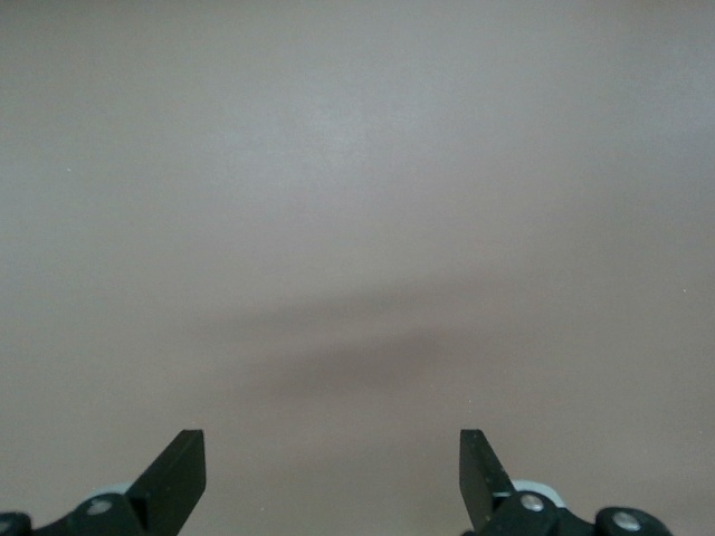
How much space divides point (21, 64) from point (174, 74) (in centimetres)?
18.3

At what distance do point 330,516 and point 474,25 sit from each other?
0.707 metres

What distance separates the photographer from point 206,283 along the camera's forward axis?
0.578 meters

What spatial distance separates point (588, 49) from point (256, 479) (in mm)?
740

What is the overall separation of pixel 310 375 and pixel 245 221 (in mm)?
229

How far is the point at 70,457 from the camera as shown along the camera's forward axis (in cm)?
61.0

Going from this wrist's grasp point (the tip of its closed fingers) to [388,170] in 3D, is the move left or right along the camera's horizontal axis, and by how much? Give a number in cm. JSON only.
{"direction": "right", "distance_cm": 4.6}

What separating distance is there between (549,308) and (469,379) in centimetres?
14.8

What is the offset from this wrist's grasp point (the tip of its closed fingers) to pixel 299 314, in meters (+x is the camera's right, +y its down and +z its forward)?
(-0.073, -0.006, 0.426)

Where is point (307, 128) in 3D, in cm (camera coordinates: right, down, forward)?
(-6.8, -18.4, 55.2)

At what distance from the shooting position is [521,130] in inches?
22.16

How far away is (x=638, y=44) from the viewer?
551 millimetres

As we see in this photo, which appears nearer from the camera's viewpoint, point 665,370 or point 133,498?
point 133,498

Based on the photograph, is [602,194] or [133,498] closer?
[133,498]

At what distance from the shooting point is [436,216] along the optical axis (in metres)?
0.576

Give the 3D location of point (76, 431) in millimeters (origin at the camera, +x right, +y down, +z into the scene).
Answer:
(-401, 224, 604)

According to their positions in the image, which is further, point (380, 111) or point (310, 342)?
point (310, 342)

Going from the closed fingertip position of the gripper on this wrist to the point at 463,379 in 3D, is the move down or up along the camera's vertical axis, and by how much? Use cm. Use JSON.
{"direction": "down", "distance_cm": 8.9}

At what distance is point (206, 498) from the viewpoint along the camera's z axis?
2.059ft

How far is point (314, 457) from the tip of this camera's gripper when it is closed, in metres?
0.506

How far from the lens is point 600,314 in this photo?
23.88 inches

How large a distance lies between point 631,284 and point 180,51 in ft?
2.205

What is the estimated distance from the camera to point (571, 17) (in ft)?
1.781

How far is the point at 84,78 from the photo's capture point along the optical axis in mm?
532

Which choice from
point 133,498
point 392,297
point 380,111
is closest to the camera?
point 133,498

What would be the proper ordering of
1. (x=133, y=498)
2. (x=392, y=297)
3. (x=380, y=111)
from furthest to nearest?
(x=392, y=297), (x=380, y=111), (x=133, y=498)

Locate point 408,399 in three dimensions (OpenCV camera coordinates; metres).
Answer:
(0.067, 0.180, 0.615)
